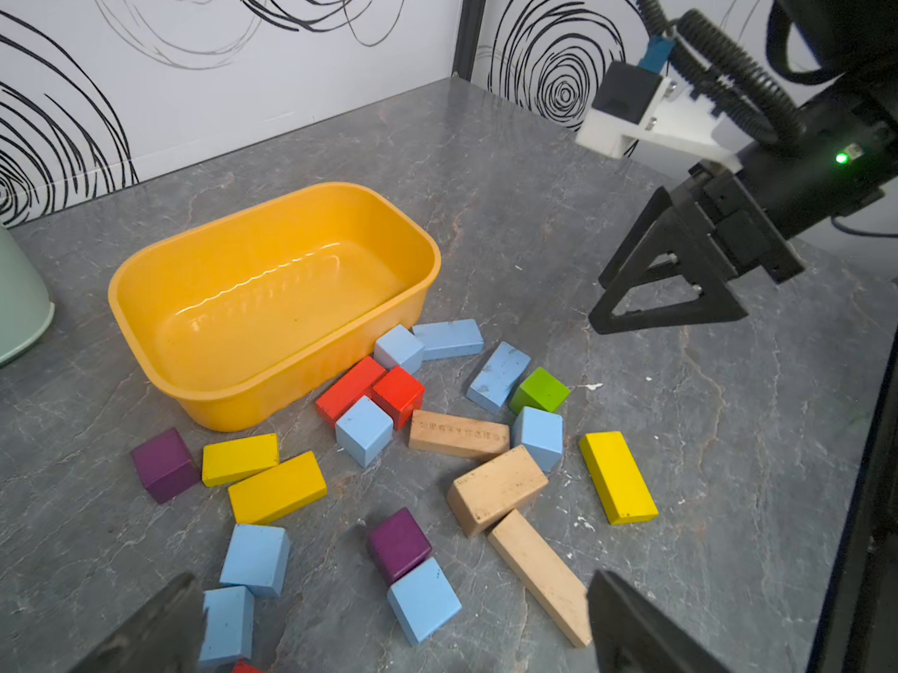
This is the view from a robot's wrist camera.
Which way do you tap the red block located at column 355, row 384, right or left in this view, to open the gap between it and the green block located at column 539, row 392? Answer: left
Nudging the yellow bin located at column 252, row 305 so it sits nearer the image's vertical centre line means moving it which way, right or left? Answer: right
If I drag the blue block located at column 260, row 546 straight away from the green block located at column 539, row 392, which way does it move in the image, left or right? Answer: left
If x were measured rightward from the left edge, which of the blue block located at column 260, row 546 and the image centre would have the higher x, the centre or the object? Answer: the centre
